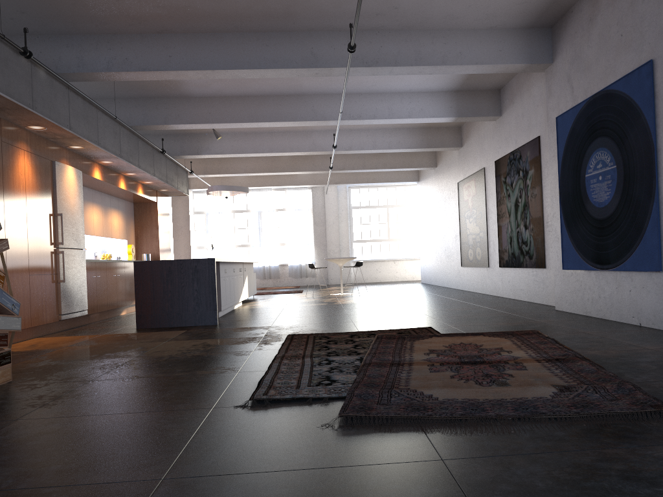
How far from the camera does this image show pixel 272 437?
271cm

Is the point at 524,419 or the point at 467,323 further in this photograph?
the point at 467,323

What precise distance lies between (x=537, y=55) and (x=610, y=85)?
179 centimetres

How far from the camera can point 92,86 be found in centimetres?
966

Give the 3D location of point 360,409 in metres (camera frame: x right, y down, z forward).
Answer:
(0.02, 0.78, 3.01)

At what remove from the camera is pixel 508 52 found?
26.2ft

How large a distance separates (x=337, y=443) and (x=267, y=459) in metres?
0.34

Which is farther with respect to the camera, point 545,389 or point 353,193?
point 353,193

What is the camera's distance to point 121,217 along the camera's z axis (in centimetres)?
1263

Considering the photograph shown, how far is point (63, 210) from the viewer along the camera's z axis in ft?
27.2

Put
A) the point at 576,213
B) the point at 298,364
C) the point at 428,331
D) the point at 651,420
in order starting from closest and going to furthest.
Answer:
the point at 651,420
the point at 298,364
the point at 428,331
the point at 576,213

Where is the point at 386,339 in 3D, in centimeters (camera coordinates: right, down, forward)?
(31, 78, 572)

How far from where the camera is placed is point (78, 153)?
29.7 ft

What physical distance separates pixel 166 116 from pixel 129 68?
9.52 ft

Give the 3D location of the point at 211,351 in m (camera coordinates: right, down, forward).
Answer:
(-1.41, 0.88, 5.58)

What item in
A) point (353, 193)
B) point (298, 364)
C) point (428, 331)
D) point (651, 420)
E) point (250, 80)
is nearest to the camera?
point (651, 420)

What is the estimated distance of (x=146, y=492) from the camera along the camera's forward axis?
210 cm

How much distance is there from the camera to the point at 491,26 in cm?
789

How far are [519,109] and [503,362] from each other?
691cm

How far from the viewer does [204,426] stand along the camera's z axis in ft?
9.68

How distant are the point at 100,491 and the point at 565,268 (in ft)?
22.8

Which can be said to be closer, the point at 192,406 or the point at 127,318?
the point at 192,406

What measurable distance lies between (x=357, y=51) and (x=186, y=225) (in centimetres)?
1252
